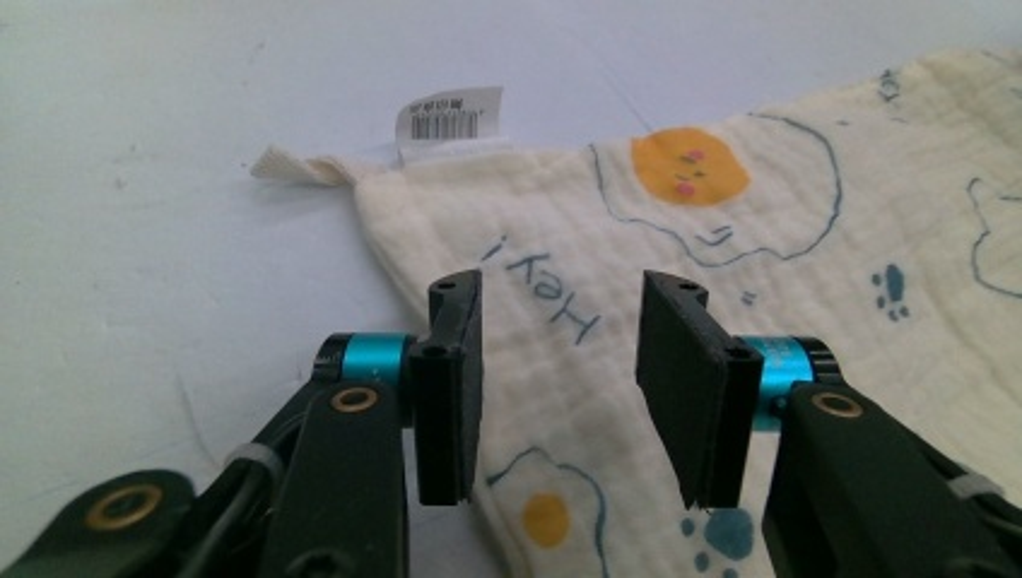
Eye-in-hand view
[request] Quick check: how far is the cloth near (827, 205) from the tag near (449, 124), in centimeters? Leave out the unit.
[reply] 12.1
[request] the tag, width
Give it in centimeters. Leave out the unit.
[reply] 3.2
